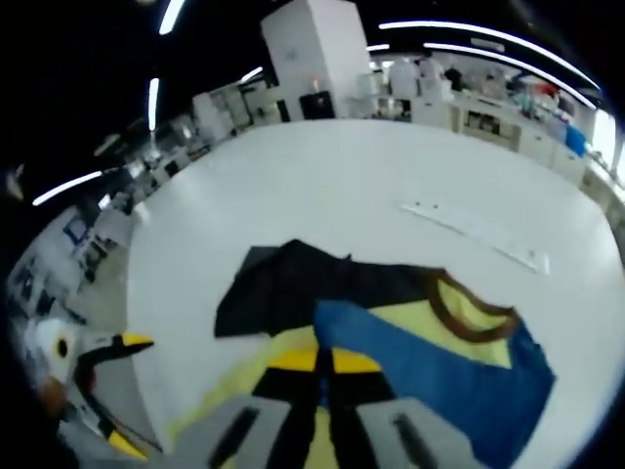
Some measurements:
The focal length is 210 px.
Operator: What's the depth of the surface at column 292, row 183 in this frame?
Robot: approx. 19.5 inches
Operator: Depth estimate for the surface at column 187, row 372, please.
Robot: approx. 8.2 inches
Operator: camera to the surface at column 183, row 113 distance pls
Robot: approx. 139.4 inches
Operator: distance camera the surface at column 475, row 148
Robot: approx. 18.2 inches
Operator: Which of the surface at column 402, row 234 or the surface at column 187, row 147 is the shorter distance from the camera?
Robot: the surface at column 402, row 234
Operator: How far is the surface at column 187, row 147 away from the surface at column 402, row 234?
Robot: approx. 232.2 inches
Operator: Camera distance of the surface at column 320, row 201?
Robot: approx. 15.9 inches
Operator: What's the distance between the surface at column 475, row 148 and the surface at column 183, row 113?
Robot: approx. 240.2 inches
